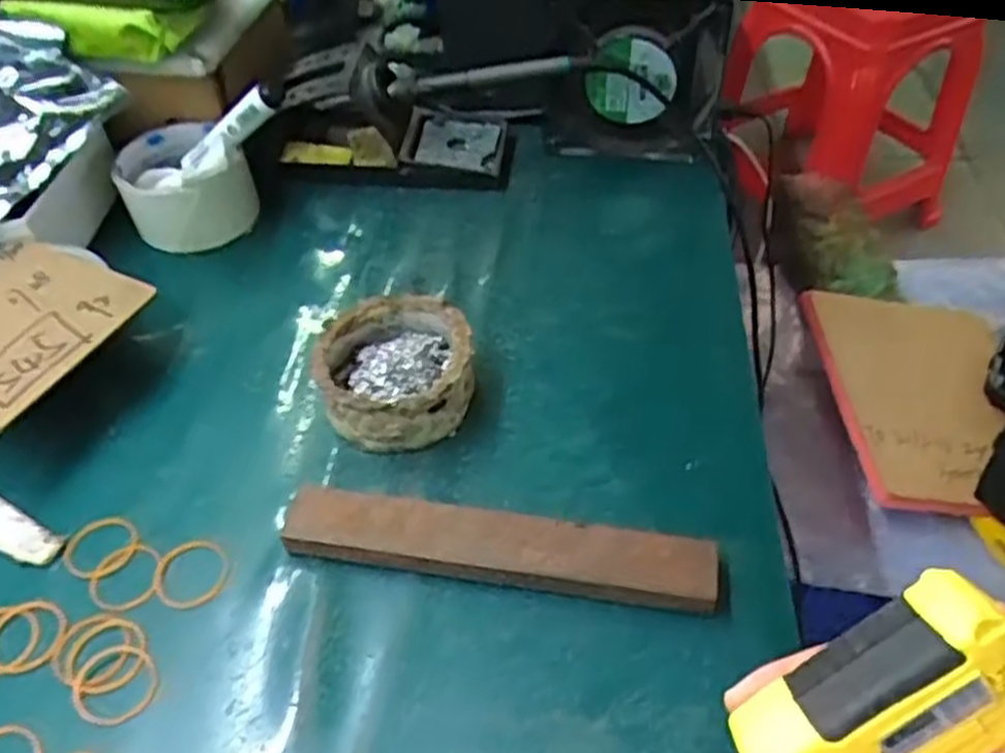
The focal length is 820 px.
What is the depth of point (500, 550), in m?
0.364
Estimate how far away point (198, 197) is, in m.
0.534
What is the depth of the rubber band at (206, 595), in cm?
38.1
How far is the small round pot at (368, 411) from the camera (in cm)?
43.7
